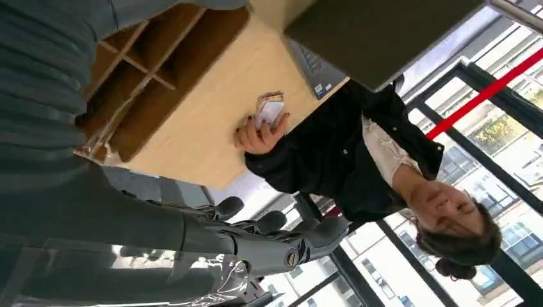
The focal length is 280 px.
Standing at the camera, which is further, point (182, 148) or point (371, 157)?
point (371, 157)

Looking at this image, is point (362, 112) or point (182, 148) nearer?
point (182, 148)

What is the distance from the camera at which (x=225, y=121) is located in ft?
1.839

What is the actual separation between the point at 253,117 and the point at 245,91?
0.083 m

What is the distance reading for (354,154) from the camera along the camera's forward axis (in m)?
0.835

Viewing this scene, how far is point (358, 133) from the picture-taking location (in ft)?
2.746

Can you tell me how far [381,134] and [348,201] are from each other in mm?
227

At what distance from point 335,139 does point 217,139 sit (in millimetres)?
389

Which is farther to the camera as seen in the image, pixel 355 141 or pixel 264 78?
pixel 355 141

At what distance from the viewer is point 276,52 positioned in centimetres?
49.7

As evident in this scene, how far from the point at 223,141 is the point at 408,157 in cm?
56.2

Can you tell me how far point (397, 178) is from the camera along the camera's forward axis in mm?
813

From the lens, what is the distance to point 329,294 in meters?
3.497

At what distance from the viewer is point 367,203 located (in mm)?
846

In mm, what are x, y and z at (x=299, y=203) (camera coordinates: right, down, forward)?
(376, 638, 3734)

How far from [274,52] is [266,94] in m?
0.097

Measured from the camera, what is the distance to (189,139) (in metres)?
0.535

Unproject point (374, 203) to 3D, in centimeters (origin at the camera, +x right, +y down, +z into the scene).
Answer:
(31.3, 14.7, 84.6)

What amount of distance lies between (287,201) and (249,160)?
118.81 inches

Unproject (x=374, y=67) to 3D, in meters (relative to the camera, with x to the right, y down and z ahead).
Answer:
(0.118, -0.102, 0.317)

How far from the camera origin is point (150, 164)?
52.2 centimetres
